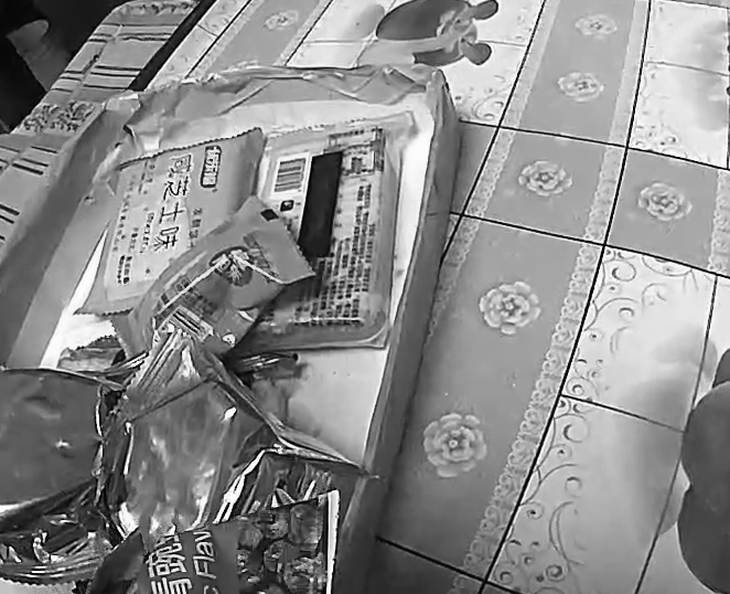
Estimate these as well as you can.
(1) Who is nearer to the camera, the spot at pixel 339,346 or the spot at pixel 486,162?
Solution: The spot at pixel 339,346 is the nearer one.
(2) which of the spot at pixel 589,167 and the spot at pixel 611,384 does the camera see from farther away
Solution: It's the spot at pixel 589,167.
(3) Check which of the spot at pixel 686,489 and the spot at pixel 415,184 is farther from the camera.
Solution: The spot at pixel 415,184 is the more distant one.
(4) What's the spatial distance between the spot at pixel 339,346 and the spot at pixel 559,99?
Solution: Close to 16.7 centimeters.
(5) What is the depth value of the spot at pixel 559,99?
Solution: Maybe 31.1 centimeters.
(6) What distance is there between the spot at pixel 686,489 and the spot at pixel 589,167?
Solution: Somewhere around 14.3 centimeters.
